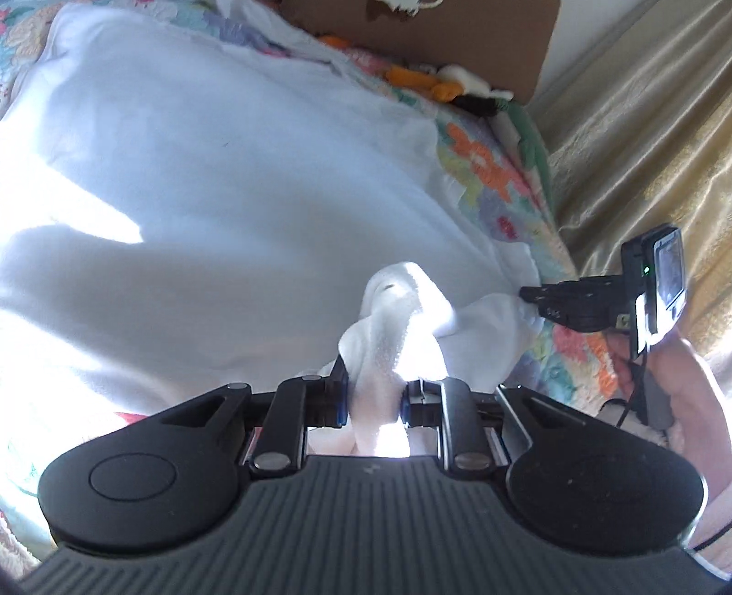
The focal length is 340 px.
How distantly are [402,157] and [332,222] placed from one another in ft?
0.673

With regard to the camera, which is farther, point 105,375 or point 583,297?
point 583,297

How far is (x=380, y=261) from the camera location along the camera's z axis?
323mm

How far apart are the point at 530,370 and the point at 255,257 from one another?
355mm

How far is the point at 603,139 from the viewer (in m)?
0.825

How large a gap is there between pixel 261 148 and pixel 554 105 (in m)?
1.076

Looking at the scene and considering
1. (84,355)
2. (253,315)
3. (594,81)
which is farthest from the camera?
(594,81)

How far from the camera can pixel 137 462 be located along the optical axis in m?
0.051

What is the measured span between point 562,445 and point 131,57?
477 mm

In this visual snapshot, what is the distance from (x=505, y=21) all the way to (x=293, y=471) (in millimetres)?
833

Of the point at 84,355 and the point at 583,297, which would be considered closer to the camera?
the point at 84,355

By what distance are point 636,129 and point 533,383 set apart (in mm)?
921

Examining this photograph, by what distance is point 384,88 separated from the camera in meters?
0.552

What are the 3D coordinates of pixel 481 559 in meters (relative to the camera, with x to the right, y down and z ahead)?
(0.017, 0.042, 0.037)

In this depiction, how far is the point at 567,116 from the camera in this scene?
0.898m

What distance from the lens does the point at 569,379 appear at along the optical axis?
1.461 feet

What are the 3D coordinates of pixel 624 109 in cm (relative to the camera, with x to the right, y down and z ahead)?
(79.7, -54.3, 74.3)

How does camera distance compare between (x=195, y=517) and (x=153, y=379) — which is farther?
(x=153, y=379)

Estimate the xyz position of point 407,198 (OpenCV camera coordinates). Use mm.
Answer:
(44, -99, 391)

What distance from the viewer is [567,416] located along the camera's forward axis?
0.231 ft

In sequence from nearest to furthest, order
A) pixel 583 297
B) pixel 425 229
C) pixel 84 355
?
1. pixel 84 355
2. pixel 583 297
3. pixel 425 229

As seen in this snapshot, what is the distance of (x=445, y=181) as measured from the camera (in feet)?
1.609

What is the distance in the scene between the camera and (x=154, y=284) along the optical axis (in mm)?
197
